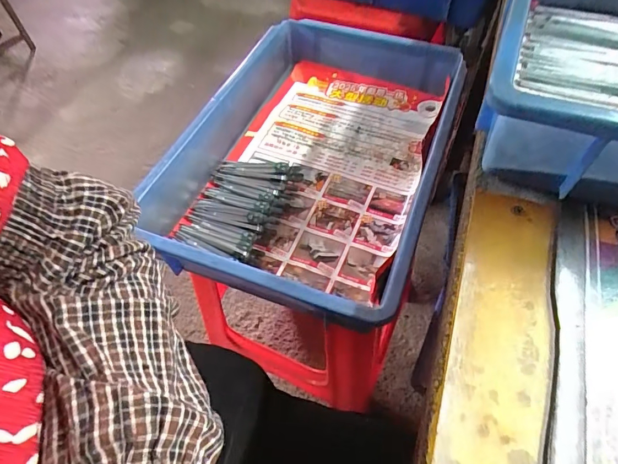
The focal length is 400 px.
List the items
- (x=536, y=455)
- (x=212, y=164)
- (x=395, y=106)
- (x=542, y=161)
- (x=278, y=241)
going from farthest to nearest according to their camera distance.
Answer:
(x=395, y=106)
(x=212, y=164)
(x=278, y=241)
(x=542, y=161)
(x=536, y=455)

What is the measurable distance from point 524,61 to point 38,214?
1.331 ft

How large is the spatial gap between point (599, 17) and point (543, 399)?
1.259ft

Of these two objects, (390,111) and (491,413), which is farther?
(390,111)

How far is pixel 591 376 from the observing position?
0.22m

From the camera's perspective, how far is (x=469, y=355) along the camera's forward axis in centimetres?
23.1

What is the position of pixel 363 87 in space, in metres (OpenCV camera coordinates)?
(0.081, -0.215, 0.604)

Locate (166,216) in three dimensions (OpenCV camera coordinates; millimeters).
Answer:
(-171, -18, 487)

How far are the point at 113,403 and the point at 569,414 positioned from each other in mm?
226

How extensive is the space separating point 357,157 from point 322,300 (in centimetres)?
25.5

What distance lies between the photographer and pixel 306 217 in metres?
0.49

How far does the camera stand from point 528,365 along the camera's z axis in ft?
0.75

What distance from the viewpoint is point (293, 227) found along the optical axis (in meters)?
0.48

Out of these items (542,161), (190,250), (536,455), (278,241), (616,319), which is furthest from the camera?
(278,241)

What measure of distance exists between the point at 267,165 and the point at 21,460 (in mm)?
408

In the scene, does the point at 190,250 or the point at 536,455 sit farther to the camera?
the point at 190,250

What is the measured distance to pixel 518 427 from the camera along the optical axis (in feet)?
0.69

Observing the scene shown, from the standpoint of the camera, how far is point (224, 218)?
48.5cm

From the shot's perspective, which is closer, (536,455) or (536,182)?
(536,455)

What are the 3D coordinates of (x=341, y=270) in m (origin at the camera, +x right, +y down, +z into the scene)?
(0.036, 0.042, 0.449)

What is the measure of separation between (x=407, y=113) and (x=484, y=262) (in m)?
0.38

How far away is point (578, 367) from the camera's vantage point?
0.22 m

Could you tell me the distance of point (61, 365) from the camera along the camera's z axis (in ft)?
0.69
